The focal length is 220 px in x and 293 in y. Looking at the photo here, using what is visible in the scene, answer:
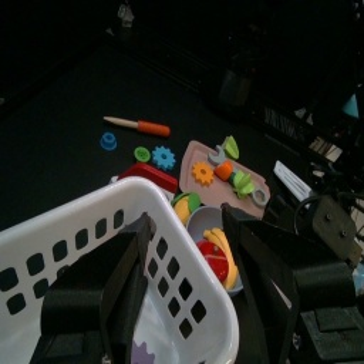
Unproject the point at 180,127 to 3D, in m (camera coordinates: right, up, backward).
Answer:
(-0.007, 0.108, -0.568)

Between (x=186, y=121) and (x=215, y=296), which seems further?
(x=186, y=121)

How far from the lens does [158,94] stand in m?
0.613

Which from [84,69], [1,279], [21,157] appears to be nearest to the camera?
[1,279]

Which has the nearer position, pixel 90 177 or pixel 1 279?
pixel 1 279

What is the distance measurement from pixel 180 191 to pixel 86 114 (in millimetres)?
244

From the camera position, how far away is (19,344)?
0.251 meters

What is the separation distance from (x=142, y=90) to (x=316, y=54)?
570 millimetres

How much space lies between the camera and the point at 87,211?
0.244m

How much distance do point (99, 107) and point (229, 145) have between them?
0.320 metres

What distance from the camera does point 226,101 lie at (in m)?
0.634

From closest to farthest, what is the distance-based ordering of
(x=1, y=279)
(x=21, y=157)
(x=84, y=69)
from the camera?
(x=1, y=279) < (x=21, y=157) < (x=84, y=69)

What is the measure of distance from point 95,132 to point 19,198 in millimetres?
174

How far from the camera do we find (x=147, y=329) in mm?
300

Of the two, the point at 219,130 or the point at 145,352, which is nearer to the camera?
the point at 145,352

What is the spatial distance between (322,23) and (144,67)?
0.552 m

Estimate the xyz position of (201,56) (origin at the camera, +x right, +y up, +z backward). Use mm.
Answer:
(64, 333, -773)

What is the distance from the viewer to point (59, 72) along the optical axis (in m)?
0.523

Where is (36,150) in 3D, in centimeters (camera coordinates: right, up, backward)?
(-26.6, 4.6, -40.1)

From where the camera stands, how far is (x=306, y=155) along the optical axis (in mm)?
676

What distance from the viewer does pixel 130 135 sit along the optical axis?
0.495m

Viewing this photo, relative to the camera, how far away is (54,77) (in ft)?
1.686

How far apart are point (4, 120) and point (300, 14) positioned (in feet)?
2.624
